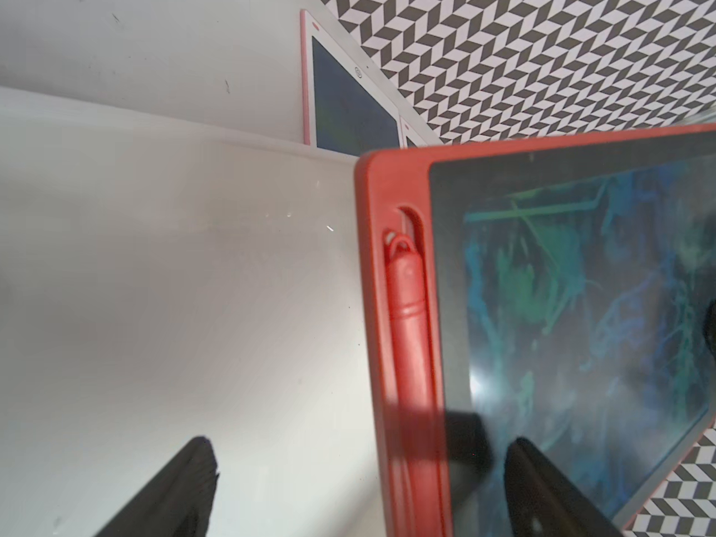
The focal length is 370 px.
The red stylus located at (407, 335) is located 4.1 cm from the end effector's fingertips.
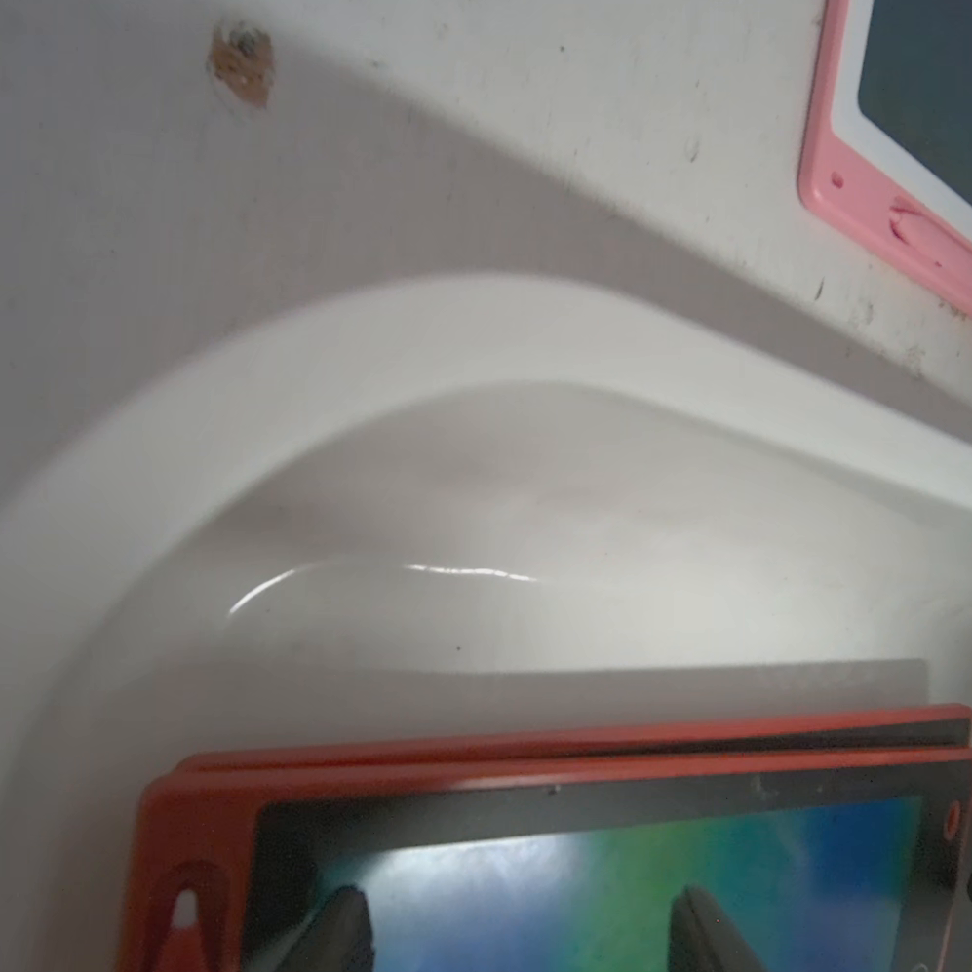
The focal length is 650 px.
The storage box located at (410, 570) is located 5.8 cm from the end effector's fingertips.
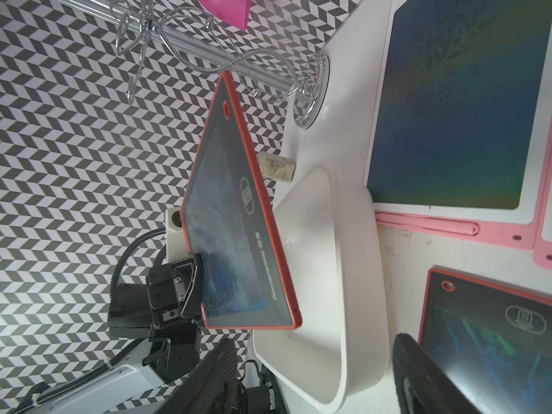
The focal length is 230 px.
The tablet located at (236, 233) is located 7.8 cm from the end effector's fingertips.
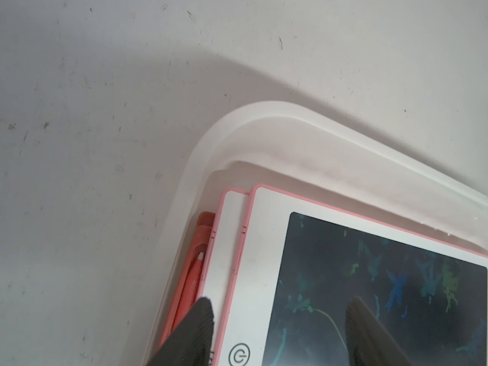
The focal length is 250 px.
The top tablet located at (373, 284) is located 13.0 cm from the end effector's fingertips.
